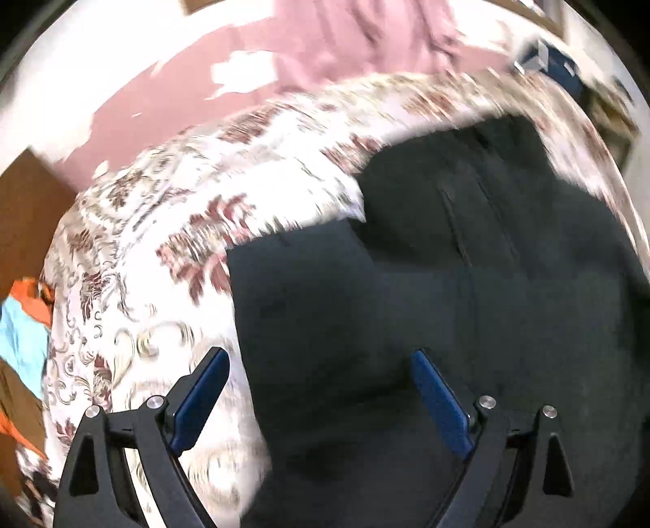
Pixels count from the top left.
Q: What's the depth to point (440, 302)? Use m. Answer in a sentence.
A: Point (440, 302) sits 0.178 m from the camera.
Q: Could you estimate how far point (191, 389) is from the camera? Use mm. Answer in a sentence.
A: Point (191, 389) lies at roughly 76 mm from the camera.
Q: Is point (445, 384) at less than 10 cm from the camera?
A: Yep.
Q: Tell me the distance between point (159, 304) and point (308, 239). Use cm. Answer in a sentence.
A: Going straight from point (159, 304) to point (308, 239) covers 17.5 cm.
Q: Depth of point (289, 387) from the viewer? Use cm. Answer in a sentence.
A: Seen from the camera, point (289, 387) lies at a depth of 15.9 cm.
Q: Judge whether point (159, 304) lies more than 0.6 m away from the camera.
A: Nope.
